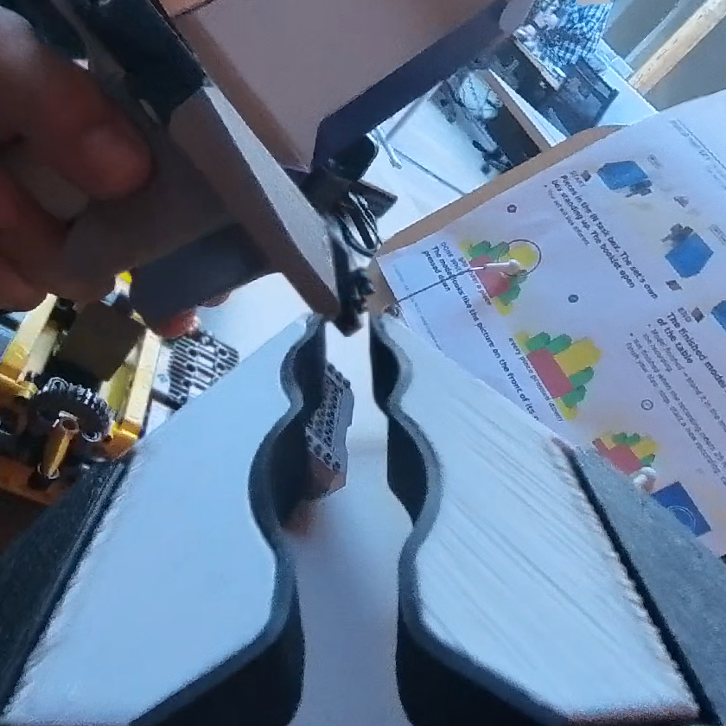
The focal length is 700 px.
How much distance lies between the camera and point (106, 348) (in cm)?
28.2

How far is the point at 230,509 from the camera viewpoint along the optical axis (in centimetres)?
8.6

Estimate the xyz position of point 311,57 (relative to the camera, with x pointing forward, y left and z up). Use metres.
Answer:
(0.634, 0.048, 0.271)

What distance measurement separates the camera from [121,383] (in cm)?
29.7

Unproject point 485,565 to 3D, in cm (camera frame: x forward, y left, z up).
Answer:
(7.9, -1.4, -2.3)

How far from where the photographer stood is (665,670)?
0.068 m

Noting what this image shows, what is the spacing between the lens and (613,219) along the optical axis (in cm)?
47.7

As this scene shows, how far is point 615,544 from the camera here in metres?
0.082

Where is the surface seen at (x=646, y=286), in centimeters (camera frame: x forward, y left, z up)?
(44.8, -17.9, 4.8)

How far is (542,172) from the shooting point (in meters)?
0.510

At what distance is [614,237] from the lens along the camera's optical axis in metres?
0.470

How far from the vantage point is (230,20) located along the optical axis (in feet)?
2.159
